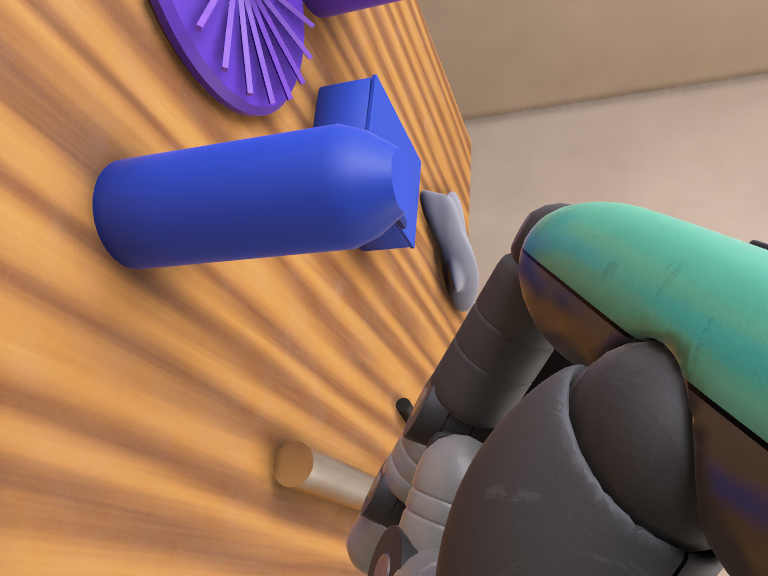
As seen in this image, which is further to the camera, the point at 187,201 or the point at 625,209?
the point at 187,201

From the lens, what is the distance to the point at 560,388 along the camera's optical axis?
0.329 ft

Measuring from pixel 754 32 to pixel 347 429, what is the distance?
1.856 metres

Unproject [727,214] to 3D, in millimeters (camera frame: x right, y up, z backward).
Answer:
(990, 212, -1918)

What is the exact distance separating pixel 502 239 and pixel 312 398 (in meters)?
1.577

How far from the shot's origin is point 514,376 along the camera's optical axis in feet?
0.545

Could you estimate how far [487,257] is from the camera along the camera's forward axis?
2.124 meters

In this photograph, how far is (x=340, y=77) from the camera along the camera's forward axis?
0.765 meters

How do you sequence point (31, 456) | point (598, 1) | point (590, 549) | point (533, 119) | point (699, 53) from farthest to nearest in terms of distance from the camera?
point (533, 119)
point (699, 53)
point (598, 1)
point (31, 456)
point (590, 549)

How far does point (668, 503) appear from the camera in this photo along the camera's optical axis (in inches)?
3.40

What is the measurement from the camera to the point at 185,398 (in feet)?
1.508

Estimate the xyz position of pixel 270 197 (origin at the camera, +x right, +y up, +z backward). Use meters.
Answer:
(-0.060, 0.048, -0.351)

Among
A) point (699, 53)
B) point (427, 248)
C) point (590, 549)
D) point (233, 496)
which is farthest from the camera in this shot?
point (699, 53)

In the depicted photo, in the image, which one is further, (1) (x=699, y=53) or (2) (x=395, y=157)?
(1) (x=699, y=53)

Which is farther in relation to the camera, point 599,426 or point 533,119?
point 533,119

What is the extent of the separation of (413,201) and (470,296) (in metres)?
0.428

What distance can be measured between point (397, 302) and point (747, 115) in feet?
5.415

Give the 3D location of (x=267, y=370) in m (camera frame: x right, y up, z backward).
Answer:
(-0.099, -0.070, -0.566)

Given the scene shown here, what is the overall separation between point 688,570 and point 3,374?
12.98 inches

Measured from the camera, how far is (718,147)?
201.1cm

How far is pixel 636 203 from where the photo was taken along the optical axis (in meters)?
2.027

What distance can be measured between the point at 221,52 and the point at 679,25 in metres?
1.810

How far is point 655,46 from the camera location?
199.2 centimetres
